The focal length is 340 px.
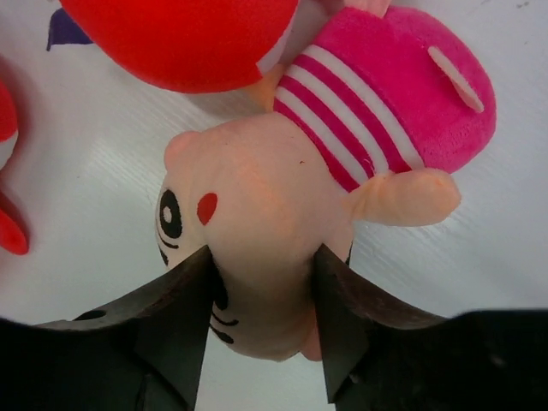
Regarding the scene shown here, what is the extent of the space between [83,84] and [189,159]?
12.5cm

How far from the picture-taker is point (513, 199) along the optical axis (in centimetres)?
19.6

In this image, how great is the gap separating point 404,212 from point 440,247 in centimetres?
9.0

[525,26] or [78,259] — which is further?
[78,259]

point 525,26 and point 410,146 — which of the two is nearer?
point 410,146

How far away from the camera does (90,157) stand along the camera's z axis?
220 mm

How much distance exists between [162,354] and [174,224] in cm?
7.5

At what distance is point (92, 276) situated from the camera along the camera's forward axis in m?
0.24

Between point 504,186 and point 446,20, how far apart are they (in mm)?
99

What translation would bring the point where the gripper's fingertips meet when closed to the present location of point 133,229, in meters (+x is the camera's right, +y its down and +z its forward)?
(-0.090, -0.005, 0.077)

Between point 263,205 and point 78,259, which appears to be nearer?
point 263,205

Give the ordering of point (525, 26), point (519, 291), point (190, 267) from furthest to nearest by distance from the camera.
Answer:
point (519, 291), point (525, 26), point (190, 267)

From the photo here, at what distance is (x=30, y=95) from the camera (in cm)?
21.6

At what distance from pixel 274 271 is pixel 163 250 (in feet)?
0.22

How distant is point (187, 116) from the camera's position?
208mm

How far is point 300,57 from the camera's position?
15.3 centimetres

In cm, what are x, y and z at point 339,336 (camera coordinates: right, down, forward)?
(1.6, 3.2, 8.5)

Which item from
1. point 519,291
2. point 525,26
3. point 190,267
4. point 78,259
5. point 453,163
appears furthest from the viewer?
point 78,259

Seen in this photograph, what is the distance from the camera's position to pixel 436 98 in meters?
0.13

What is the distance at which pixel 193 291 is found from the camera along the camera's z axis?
0.11m

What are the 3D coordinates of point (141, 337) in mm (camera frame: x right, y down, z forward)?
(-27, 26, 66)

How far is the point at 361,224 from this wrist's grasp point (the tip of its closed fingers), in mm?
84

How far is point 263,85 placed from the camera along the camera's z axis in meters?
0.16

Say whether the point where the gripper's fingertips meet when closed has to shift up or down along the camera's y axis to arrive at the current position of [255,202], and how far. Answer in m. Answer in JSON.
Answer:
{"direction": "up", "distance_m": 0.021}

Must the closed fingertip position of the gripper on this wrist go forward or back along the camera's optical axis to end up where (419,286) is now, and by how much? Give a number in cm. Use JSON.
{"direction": "forward", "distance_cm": 6.3}

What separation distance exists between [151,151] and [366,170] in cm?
14.2

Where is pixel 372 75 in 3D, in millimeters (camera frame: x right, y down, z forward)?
(39, -52, 133)
